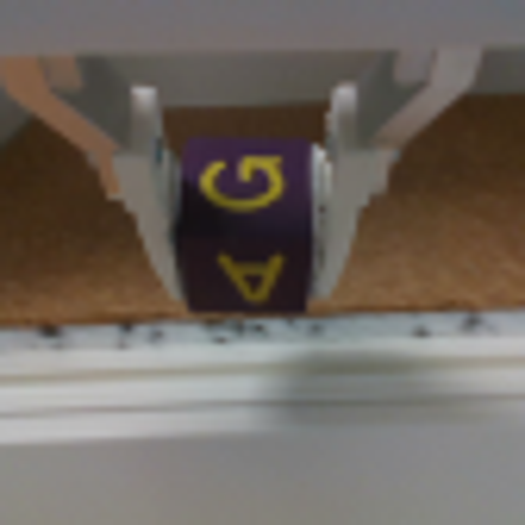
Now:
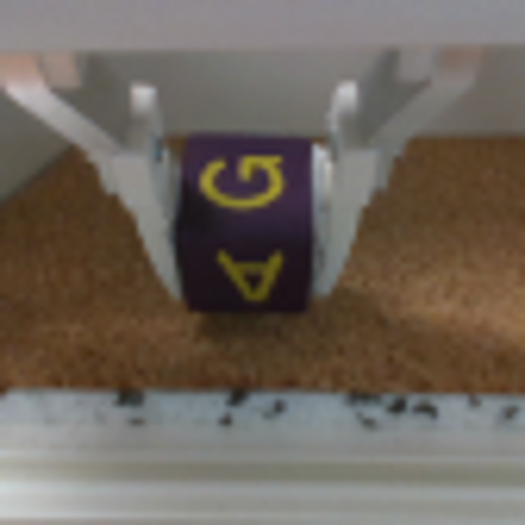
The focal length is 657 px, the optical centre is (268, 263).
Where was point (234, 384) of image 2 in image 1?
[119, 317]
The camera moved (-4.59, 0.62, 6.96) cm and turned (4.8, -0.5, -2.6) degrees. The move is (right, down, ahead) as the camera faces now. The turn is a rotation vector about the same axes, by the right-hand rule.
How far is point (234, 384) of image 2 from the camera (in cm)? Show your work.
Match in image 1: (119, 317)
Lens distortion: small
Corrected for the turn = (119, 317) rotated by (-4.8, 0.5, 2.6) degrees = (120, 366)
Parallax in x = 120 - 234 = -114 px
Pixels from centre = 120 - 268 = -148 px
Depth = (focal length * move right - pixels from centre * move ahead) / parallax = (657 * (-4.59) - (-148) * 6.96) / (-114) = (-3015.63 - (-1030.08)) / (-114) = -1985.55 / (-114) = 17.4 cm
